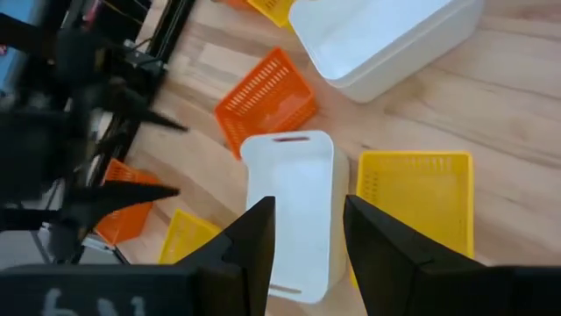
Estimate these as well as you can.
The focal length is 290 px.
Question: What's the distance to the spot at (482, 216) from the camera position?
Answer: ~313 millimeters.

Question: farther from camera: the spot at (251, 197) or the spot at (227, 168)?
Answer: The spot at (227, 168).

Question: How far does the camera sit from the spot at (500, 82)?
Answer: ~329 millimeters.

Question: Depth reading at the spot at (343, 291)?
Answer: ~376 millimeters.

